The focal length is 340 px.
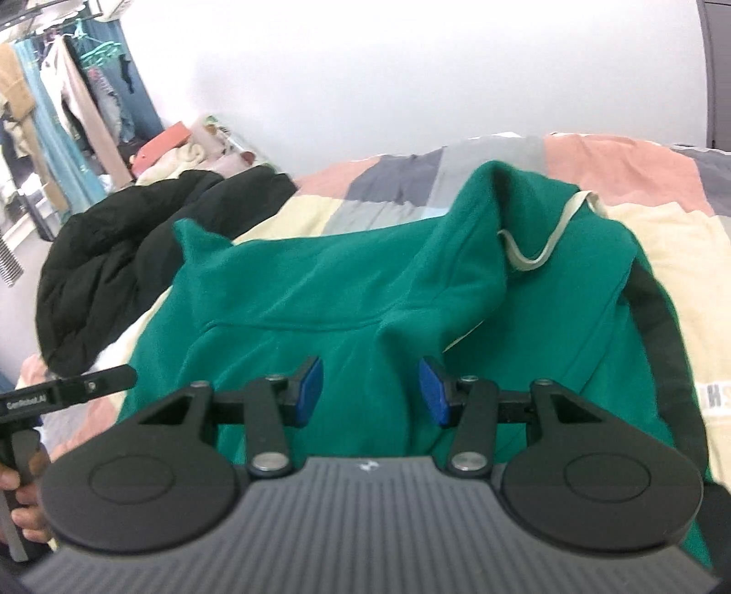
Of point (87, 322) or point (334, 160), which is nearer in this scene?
point (87, 322)

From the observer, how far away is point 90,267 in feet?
1.542

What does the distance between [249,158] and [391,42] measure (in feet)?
3.000

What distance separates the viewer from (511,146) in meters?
0.399

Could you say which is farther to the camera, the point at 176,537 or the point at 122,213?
the point at 122,213

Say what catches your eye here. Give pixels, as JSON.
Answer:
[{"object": "clothes rack", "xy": [60, 109]}, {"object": "sweatshirt", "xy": [304, 285]}, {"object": "bed", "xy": [662, 238]}, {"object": "cream neck band", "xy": [555, 235]}]

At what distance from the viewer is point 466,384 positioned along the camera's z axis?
9.7cm

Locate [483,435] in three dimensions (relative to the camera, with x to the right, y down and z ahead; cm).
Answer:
(2.4, 3.2, 6.6)

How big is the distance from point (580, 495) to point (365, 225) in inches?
16.55

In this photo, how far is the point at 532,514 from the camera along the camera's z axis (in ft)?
0.133

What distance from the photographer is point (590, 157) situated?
1.060 feet

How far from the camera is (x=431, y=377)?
112 mm

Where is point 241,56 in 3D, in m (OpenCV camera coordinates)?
(-0.630, -1.122, 1.272)

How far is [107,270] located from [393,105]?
122.0 centimetres

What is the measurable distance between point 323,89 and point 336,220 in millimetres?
1153

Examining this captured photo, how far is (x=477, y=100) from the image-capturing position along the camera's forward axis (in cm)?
113.4

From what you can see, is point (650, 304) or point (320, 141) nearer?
point (650, 304)

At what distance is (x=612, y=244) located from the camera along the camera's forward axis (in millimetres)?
196
